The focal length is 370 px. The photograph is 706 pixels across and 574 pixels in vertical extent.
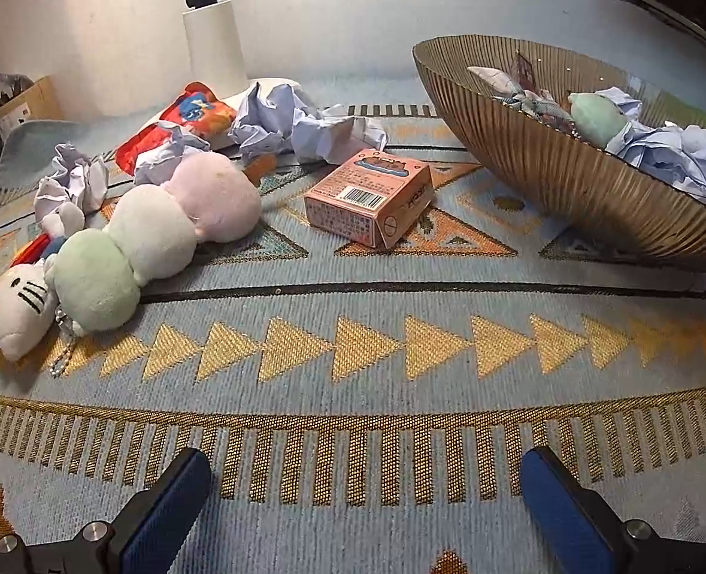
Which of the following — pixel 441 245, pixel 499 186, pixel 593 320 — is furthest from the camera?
pixel 499 186

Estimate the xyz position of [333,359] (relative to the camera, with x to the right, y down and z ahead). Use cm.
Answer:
(-0.7, 2.7, 13.5)

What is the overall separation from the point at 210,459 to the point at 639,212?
18.0 centimetres

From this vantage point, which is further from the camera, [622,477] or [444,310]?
[444,310]

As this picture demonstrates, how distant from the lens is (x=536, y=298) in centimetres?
15.0

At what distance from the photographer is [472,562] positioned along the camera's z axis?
83 millimetres

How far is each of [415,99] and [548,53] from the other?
13.5 cm

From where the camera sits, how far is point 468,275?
160mm

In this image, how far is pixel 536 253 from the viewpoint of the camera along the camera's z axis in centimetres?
16.9

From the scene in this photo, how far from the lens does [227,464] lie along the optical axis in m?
0.109

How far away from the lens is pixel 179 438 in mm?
116

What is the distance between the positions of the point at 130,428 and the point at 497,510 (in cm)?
13.8

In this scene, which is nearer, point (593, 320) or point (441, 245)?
point (593, 320)

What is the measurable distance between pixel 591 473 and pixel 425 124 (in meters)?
0.261

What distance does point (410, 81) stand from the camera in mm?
350

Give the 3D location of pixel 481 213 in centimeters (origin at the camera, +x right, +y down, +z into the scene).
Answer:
(6.9, -4.2, 19.1)

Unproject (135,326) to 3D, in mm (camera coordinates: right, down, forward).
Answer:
(-103, 15, 153)

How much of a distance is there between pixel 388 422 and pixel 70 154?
0.281 meters

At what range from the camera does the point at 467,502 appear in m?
0.096

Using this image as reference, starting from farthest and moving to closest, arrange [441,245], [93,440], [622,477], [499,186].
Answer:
[499,186], [441,245], [93,440], [622,477]

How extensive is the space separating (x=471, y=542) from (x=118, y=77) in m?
0.556

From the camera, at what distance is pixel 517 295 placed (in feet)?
0.497

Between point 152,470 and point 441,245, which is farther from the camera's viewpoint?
point 441,245
